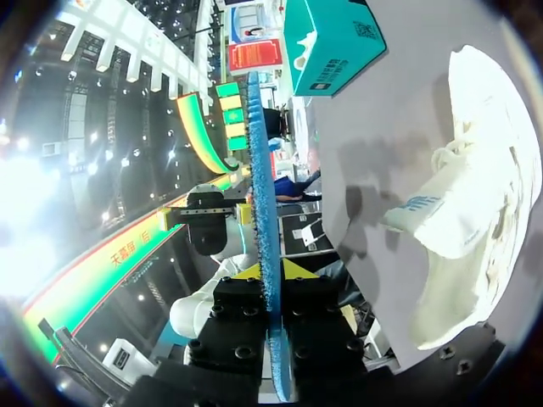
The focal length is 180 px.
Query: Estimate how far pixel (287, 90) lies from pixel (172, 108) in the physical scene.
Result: 184.5in
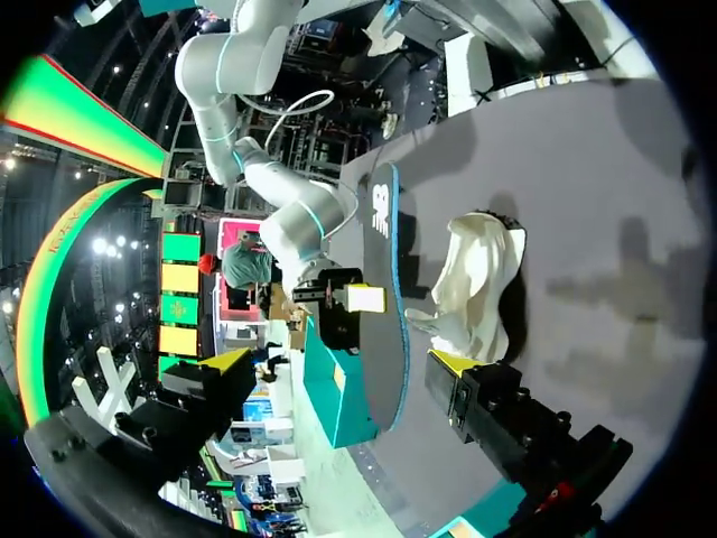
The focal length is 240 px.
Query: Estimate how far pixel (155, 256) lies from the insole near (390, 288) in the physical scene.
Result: 296.6in
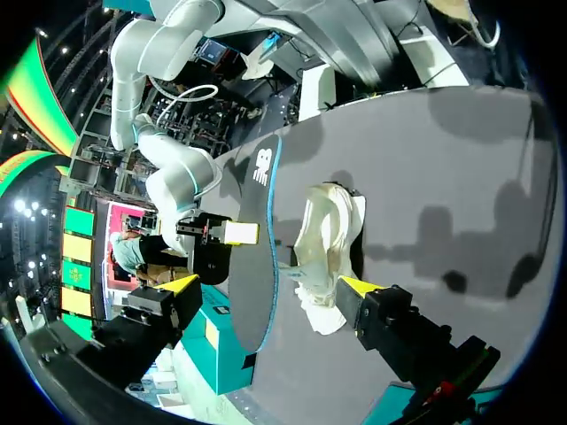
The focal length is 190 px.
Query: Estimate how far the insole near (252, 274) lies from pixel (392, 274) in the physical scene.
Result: 9.9in
